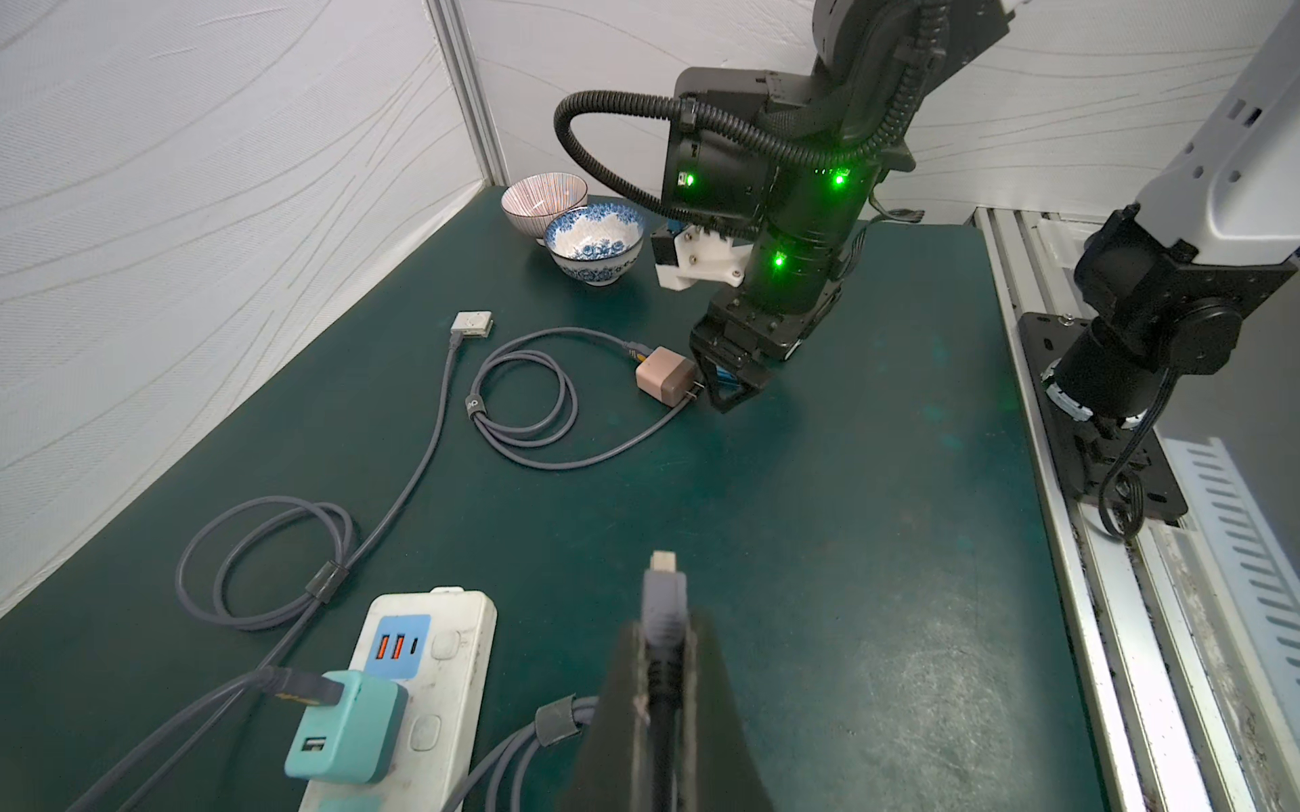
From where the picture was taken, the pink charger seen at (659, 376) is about 16.3 inches away.
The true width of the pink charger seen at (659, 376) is 2.0 inches.
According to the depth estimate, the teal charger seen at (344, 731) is 8.5 inches from the camera.
